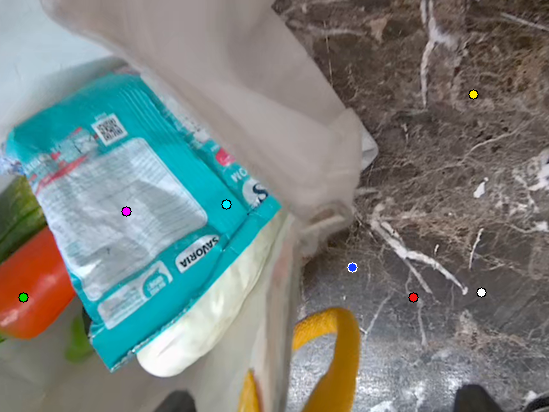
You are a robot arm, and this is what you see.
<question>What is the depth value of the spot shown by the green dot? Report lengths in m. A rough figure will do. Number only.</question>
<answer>0.25</answer>
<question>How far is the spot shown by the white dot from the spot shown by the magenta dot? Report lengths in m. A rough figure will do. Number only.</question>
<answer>0.24</answer>
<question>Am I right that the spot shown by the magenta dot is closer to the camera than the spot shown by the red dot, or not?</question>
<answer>yes</answer>
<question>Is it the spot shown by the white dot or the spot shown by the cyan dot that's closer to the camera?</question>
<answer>spot shown by the cyan dot</answer>
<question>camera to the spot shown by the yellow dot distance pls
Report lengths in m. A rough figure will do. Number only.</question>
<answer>0.28</answer>
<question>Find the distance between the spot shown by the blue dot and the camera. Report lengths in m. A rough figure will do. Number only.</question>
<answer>0.31</answer>
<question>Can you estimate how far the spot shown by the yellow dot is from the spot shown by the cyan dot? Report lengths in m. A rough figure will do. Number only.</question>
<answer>0.19</answer>
